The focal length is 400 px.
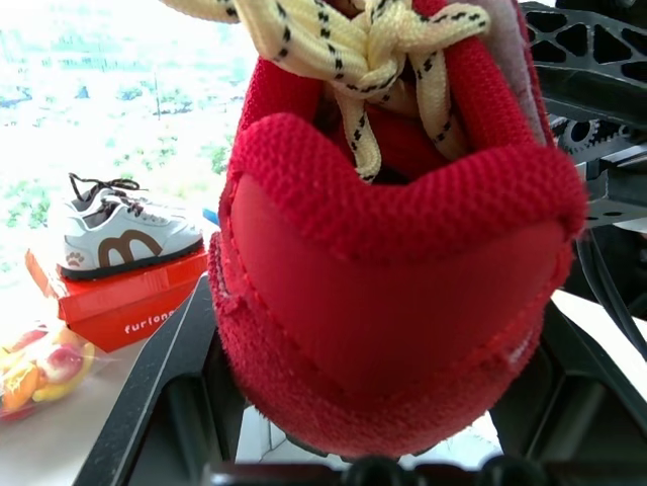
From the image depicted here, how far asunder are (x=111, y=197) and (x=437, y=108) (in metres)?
0.409

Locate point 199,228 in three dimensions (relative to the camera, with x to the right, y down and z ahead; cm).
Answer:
(-13.9, -1.8, 44.6)

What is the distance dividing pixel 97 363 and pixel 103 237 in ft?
0.374

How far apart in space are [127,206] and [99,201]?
2.8 cm

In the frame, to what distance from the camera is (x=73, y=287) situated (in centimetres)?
36.0

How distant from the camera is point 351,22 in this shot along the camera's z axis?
0.192 ft

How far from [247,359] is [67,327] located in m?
0.361

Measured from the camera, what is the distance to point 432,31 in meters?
0.059

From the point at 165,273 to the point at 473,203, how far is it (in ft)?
1.293

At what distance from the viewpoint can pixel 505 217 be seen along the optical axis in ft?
0.169

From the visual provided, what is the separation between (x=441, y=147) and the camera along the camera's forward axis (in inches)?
2.64

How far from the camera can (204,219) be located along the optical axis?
1.646 feet

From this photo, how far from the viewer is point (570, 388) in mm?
64

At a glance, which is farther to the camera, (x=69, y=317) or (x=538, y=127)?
(x=69, y=317)

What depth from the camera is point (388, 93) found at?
0.066m

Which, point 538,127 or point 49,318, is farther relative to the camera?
point 49,318

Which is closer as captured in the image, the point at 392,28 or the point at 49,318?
the point at 392,28

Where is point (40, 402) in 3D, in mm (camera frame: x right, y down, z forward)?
(-223, 125, 309)

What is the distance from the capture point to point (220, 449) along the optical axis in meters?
0.069

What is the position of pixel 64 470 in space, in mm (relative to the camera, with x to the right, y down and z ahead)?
(-191, 166, 288)

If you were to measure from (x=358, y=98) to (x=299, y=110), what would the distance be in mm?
10
